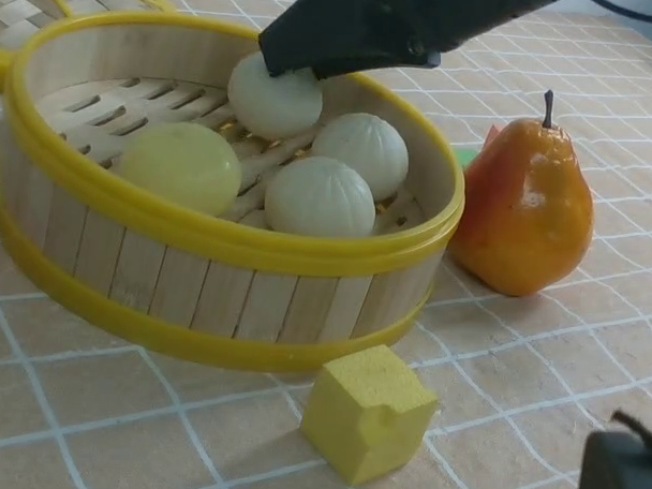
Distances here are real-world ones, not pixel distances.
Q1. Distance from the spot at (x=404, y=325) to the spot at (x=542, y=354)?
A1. Looks like 3.1 inches.

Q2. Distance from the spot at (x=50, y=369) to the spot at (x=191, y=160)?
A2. Looks like 4.3 inches.

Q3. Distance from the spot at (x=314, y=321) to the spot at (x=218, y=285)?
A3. Looks like 1.8 inches.

